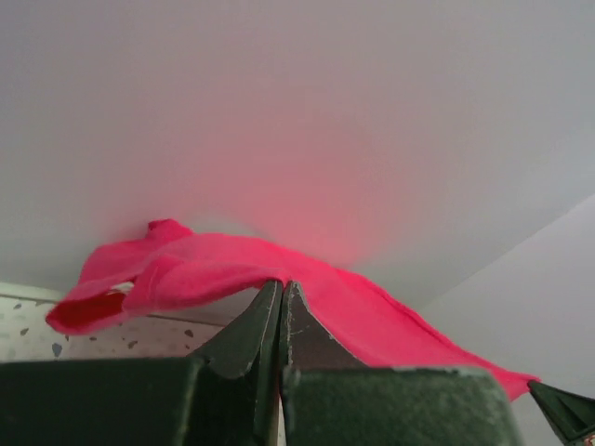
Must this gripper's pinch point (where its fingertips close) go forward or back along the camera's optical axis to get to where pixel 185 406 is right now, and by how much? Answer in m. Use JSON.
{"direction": "back", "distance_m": 0.115}

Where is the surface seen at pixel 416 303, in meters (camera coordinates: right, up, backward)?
(0.314, -0.216, -1.009)

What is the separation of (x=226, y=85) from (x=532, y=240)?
83.8 cm

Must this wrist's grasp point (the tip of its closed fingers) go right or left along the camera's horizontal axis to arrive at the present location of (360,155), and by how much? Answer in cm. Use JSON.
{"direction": "right", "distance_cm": 9.2}

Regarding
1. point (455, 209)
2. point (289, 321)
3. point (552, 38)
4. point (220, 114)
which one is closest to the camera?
point (289, 321)

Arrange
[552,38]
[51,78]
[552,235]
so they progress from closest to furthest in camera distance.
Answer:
[51,78]
[552,38]
[552,235]

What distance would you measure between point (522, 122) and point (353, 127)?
29.0cm

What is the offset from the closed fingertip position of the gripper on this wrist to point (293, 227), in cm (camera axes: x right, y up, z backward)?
(-0.9, 2.2, -47.3)

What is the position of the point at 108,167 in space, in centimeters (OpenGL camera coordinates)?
(-23.9, 7.1, -44.1)

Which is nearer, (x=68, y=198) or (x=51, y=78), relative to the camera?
(x=51, y=78)

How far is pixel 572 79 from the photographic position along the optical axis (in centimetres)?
52.4

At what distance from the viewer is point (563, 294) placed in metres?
0.816

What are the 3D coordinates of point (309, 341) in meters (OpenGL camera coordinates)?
(0.001, -0.027, -0.084)

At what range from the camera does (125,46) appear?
0.347 metres

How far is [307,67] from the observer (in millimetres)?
409

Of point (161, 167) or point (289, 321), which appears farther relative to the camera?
point (161, 167)

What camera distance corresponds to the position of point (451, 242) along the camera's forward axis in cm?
80.2

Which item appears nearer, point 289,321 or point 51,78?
point 289,321

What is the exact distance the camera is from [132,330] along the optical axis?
611mm

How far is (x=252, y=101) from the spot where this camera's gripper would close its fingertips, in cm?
32.9

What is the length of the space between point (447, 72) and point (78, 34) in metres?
0.414

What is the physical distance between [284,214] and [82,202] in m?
0.284

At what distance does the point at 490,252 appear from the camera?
0.896 m

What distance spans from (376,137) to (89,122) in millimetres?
359

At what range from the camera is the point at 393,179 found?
1.950 ft

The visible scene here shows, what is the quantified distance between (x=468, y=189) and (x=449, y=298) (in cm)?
44.5

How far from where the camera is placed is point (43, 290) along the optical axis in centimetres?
55.7
